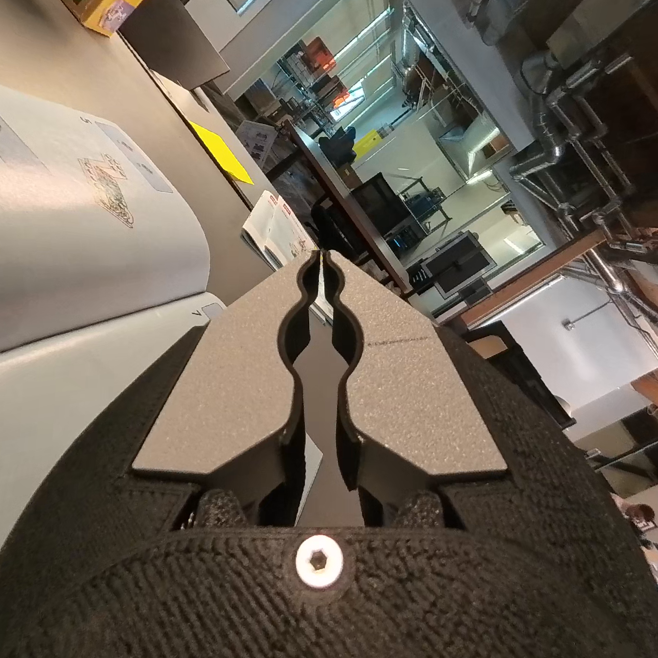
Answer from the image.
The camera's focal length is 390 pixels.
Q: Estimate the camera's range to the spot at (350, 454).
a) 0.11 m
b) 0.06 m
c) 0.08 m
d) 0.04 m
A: c) 0.08 m
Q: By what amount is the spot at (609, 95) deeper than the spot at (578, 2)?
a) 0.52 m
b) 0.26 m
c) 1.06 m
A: a) 0.52 m
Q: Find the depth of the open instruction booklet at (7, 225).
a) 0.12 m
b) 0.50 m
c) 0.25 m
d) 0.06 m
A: a) 0.12 m
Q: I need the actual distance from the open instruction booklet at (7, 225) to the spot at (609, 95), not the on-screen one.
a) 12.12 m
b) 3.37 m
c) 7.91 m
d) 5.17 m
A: d) 5.17 m
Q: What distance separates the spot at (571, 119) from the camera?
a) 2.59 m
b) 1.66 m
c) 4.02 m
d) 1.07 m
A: c) 4.02 m
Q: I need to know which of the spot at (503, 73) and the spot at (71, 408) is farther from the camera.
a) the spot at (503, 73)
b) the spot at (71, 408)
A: a) the spot at (503, 73)
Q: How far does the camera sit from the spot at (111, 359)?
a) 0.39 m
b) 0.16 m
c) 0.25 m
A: b) 0.16 m
